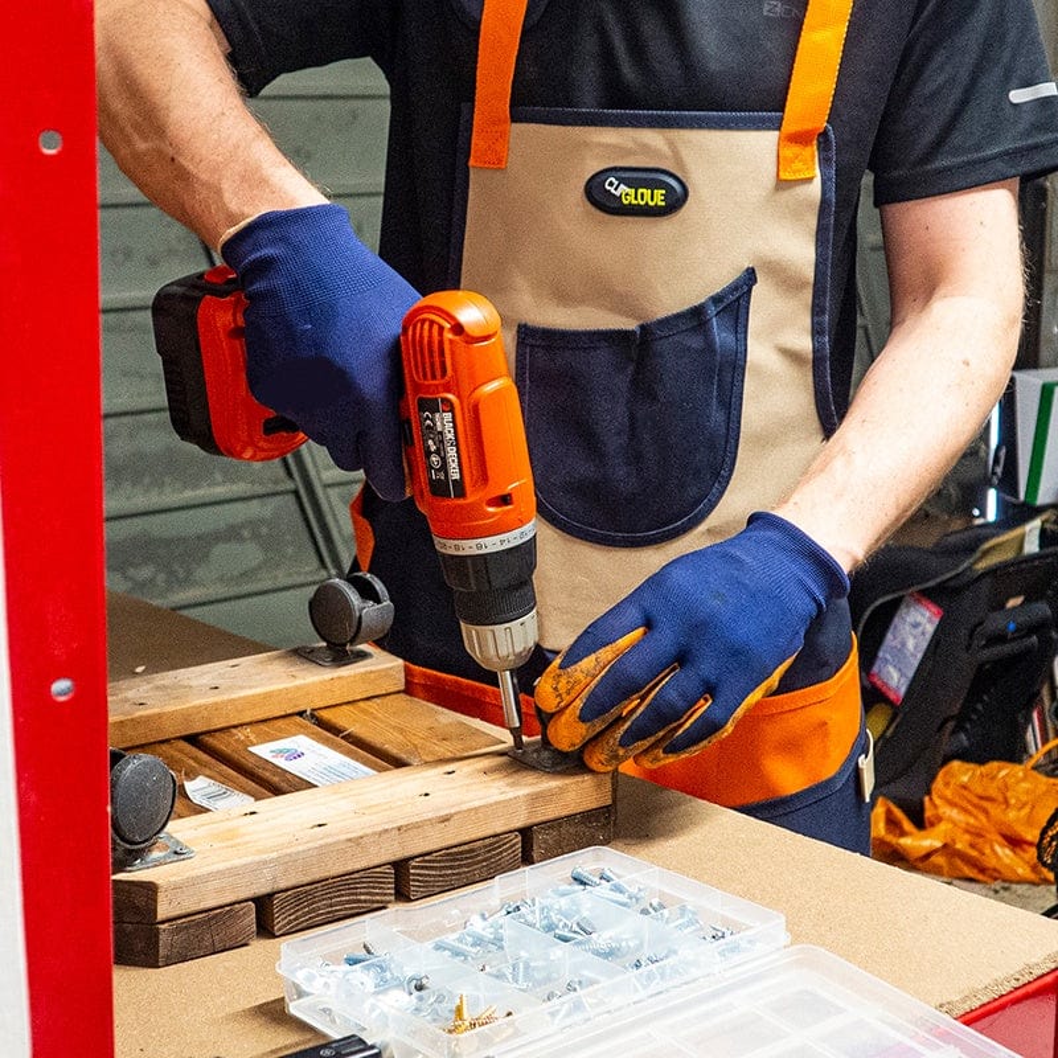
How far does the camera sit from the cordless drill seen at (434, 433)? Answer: 144.5 cm
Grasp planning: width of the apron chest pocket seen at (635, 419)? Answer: 18.7 cm
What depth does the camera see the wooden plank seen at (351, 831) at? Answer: 134.0 cm
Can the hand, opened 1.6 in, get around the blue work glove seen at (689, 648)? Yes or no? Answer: no
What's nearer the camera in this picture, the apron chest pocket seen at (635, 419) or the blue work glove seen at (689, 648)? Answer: the blue work glove
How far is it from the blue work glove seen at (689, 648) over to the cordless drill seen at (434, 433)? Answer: 20.6 cm
